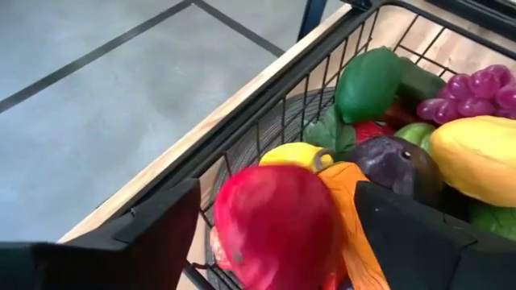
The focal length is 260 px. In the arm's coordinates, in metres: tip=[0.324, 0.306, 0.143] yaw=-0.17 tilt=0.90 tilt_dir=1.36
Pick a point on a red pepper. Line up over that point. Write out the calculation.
Red pepper: at (278, 228)
Spot straight below the gripper: (281, 198)
Error right in the picture ≈ -0.002 m
Error up in the picture ≈ -0.013 m
Picture right, in the arm's axes = (cos(yaw), sin(yaw)) = (cos(-0.17), sin(-0.17)) = (0.986, -0.169)
Picture up, in the arm's axes = (-sin(yaw), cos(yaw)) = (0.169, 0.986)
Move = error right · picture right + error up · picture up = -0.002 · (0.986, -0.169) + (-0.013) · (0.169, 0.986) = (-0.004, -0.012) m
New position = tip + move = (0.324, 0.306) + (-0.004, -0.012) = (0.320, 0.294) m
Distance to move = √((-0.004)² + (-0.012)²) = 0.013 m
Already lined up (within 0.02 m)? 0.013 < 0.02, so yes
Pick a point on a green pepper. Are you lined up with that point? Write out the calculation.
Green pepper: at (370, 80)
Spot straight below the gripper: (281, 198)
Error right in the picture ≈ 0.086 m
Error up in the picture ≈ 0.122 m
Picture right, in the arm's axes = (cos(yaw), sin(yaw)) = (cos(-0.17), sin(-0.17)) = (0.986, -0.169)
Picture up, in the arm's axes = (-sin(yaw), cos(yaw)) = (0.169, 0.986)
Move = error right · picture right + error up · picture up = 0.086 · (0.986, -0.169) + 0.122 · (0.169, 0.986) = (0.105, 0.106) m
New position = tip + move = (0.324, 0.306) + (0.105, 0.106) = (0.429, 0.412) m
Distance to move = √(0.105² + 0.106²) = 0.149 m
Lined up (within 0.02 m)? 0.149 ≥ 0.02, so no
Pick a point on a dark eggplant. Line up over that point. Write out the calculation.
Dark eggplant: at (395, 162)
Spot straight below the gripper: (281, 198)
Error right in the picture ≈ 0.080 m
Error up in the picture ≈ 0.040 m
Picture right, in the arm's axes = (cos(yaw), sin(yaw)) = (cos(-0.17), sin(-0.17)) = (0.986, -0.169)
Picture up, in the arm's axes = (-sin(yaw), cos(yaw)) = (0.169, 0.986)
Move = error right · picture right + error up · picture up = 0.080 · (0.986, -0.169) + 0.040 · (0.169, 0.986) = (0.086, 0.026) m
New position = tip + move = (0.324, 0.306) + (0.086, 0.026) = (0.410, 0.332) m
Distance to move = √(0.086² + 0.026²) = 0.090 m
Already lined up (within 0.02 m)? 0.090 ≥ 0.02, so no
